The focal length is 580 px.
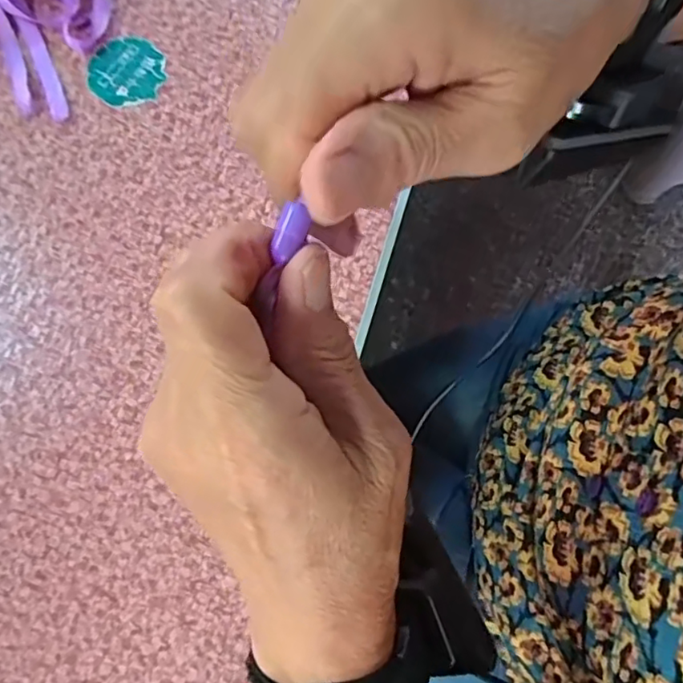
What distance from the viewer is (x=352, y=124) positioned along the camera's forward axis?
14.1 cm

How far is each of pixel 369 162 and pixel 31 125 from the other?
0.281 m

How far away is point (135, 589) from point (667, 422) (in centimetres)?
26.2

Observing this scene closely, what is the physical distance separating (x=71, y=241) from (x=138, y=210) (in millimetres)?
40

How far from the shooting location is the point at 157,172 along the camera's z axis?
0.333 metres

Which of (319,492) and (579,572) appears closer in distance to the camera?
(319,492)

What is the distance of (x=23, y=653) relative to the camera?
0.281m

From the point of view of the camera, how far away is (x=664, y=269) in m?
1.079

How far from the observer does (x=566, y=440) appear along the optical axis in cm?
32.5

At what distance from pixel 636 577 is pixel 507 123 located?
0.620 ft

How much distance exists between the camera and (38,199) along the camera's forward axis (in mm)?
329

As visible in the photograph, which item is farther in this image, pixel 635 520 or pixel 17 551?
pixel 17 551

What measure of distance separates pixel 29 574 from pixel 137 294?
150 millimetres

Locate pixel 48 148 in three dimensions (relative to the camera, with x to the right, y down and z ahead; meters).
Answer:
(-0.169, -0.111, 0.335)

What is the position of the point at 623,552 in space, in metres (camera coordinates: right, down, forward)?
(0.121, 0.091, 0.250)

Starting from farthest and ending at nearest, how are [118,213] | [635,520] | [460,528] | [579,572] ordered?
[460,528], [118,213], [579,572], [635,520]

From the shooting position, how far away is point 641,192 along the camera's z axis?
1096 millimetres

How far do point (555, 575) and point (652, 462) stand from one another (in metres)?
0.079

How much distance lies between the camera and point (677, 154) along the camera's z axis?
100.2cm

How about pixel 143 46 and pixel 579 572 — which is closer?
pixel 579 572

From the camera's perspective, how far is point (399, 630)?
196 millimetres

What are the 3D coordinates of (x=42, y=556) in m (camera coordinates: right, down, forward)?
(-0.149, 0.107, 0.289)

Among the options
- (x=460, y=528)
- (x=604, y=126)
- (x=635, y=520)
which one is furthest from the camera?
(x=460, y=528)
